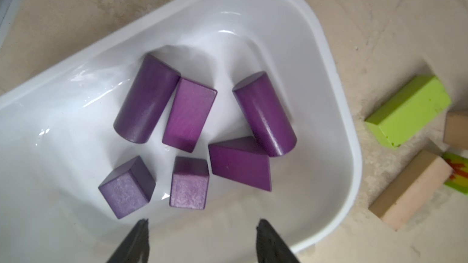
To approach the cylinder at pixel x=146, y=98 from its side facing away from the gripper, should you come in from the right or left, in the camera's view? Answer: Left
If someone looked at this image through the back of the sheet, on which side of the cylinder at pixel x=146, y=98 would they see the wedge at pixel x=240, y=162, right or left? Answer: Left
